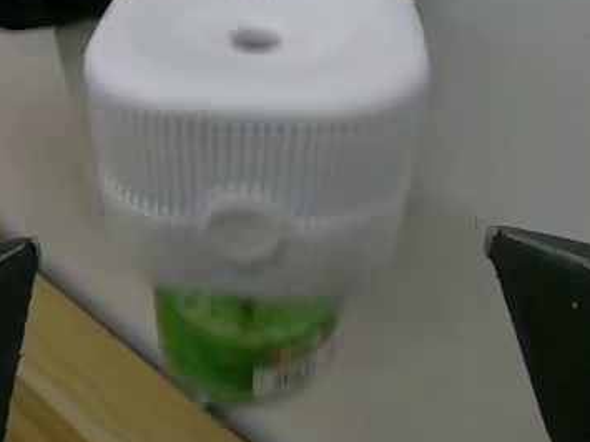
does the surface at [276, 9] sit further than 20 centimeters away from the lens Nope.
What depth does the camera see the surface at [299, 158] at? Its depth is about 9.9 centimeters.
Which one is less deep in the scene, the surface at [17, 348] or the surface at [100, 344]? The surface at [17, 348] is the nearer one.
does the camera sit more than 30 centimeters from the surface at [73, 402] Yep.
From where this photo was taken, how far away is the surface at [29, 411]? About 34.3 centimeters.
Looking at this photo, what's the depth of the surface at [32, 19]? About 15.0 centimeters from the camera.
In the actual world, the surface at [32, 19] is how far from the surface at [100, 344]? Straight line: 26.2 centimeters.
